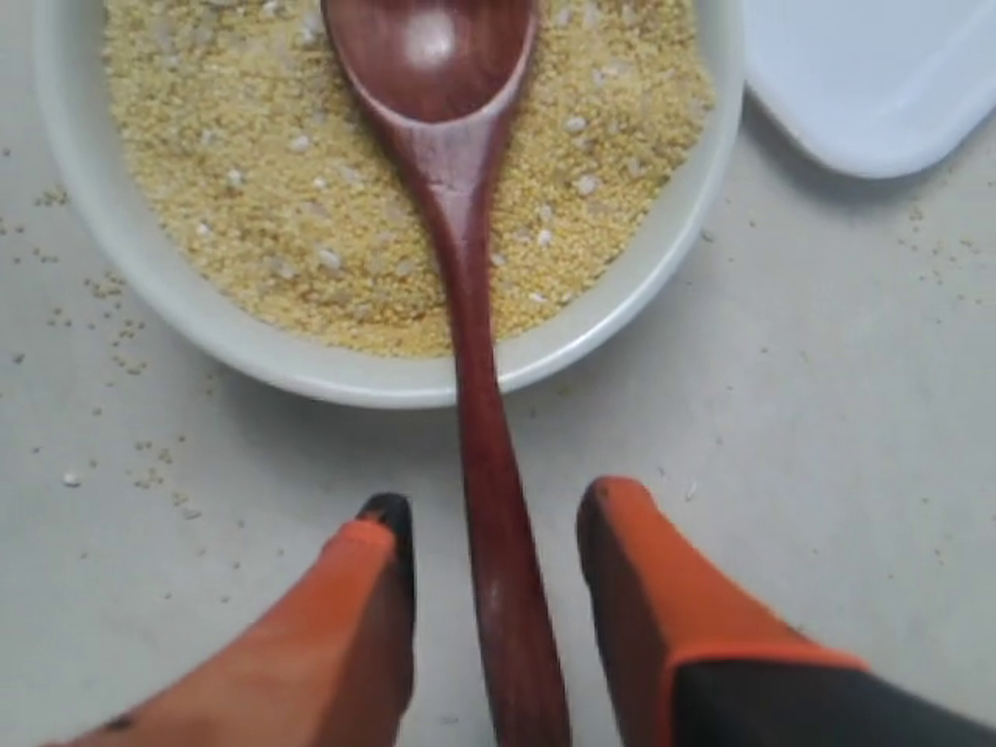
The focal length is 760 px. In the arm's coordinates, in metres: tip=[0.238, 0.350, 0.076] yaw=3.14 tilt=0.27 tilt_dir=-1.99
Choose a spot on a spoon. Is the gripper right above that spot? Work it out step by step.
Spoon: at (433, 69)
Where the gripper would land: (499, 536)
Gap right in the picture ≈ -0.010 m
Gap up in the picture ≈ 0.083 m
Picture right, in the arm's axes = (cos(yaw), sin(yaw)) = (cos(3.14), sin(3.14)) = (-1.000, 0.002)
Picture up, in the arm's axes = (-sin(yaw), cos(yaw)) = (-0.002, -1.000)
Move = gap right · picture right + gap up · picture up = -0.010 · (-1.000, 0.002) + 0.083 · (-0.002, -1.000) = (0.010, -0.083) m
Target = tip + move = (0.238, 0.350) + (0.010, -0.083) = (0.248, 0.267) m
Length of the move = √(0.010² + (-0.083)²) = 0.084 m
Lined up (within 0.02 m)? 0.084 ≥ 0.02, so no
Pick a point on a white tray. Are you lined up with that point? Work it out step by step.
White tray: at (876, 84)
Where the gripper would land: (499, 536)
Gap right in the picture ≈ 0.112 m
Gap up in the picture ≈ 0.094 m
Picture right, in the arm's axes = (cos(yaw), sin(yaw)) = (cos(3.14), sin(3.14)) = (-1.000, 0.002)
Picture up, in the arm's axes = (-sin(yaw), cos(yaw)) = (-0.002, -1.000)
Move = gap right · picture right + gap up · picture up = 0.112 · (-1.000, 0.002) + 0.094 · (-0.002, -1.000) = (-0.112, -0.094) m
Target = tip + move = (0.238, 0.350) + (-0.112, -0.094) = (0.126, 0.256) m
Length of the move = √((-0.112)² + (-0.094)²) = 0.146 m
Lined up (within 0.02 m)? 0.146 ≥ 0.02, so no
